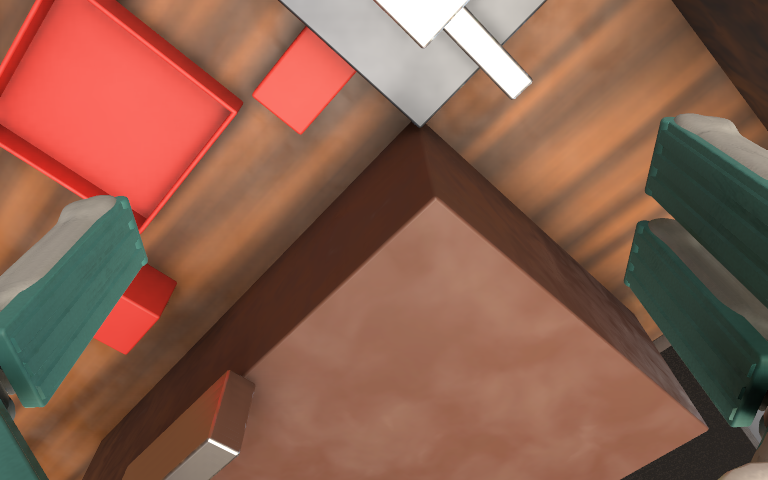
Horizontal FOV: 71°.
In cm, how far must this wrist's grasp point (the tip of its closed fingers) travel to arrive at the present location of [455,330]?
18.9

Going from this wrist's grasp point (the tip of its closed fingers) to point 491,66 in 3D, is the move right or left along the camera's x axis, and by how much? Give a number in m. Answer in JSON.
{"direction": "right", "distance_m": 0.058}

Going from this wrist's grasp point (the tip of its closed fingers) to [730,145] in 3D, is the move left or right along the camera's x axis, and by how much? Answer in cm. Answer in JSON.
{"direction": "right", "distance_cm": 6.4}

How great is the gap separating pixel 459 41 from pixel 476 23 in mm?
12

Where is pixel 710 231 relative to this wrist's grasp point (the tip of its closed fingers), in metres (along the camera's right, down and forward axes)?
(0.061, 0.004, -0.028)

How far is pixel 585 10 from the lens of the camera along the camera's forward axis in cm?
33.1

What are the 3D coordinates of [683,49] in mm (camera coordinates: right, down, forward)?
(191, -122, 345)

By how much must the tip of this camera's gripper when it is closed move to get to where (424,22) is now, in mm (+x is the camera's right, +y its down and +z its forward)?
(20, -106, 148)

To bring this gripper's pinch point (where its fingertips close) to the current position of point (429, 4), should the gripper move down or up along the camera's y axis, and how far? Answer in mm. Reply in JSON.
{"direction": "up", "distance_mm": 114}

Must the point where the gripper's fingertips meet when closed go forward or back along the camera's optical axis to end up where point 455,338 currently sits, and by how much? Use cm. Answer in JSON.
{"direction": "forward", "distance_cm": 17.9}

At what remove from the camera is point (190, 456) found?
0.281 m

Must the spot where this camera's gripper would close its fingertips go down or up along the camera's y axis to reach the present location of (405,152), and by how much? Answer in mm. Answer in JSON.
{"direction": "up", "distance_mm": 48}

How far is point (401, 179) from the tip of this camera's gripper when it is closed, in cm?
18.3

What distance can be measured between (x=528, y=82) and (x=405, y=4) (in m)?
0.081

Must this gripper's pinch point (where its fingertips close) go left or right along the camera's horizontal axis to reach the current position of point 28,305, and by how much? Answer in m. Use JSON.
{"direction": "left", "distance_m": 0.061}

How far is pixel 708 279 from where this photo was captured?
10.9cm

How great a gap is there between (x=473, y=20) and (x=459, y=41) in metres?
0.012

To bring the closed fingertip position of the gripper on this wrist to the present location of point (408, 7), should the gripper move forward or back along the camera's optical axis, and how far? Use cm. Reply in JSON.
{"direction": "forward", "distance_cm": 14.4}

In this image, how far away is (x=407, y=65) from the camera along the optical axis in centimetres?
31.6

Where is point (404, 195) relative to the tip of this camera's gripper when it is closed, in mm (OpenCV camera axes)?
(10, -18, 162)
